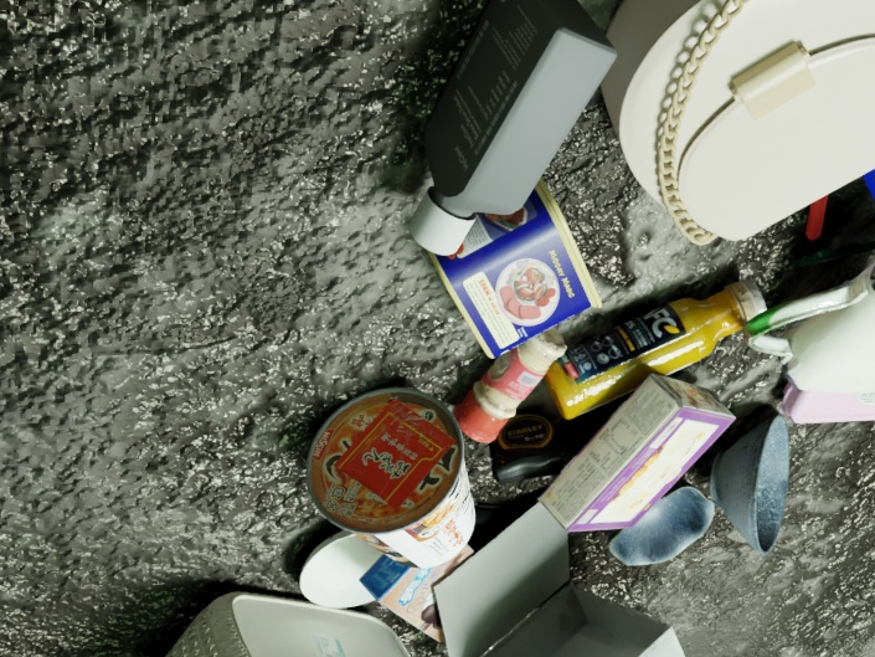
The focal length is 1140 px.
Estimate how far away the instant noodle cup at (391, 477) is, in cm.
91.1
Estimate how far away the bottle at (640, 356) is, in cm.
93.3
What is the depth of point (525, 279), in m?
0.79
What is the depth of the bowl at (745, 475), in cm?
111.0
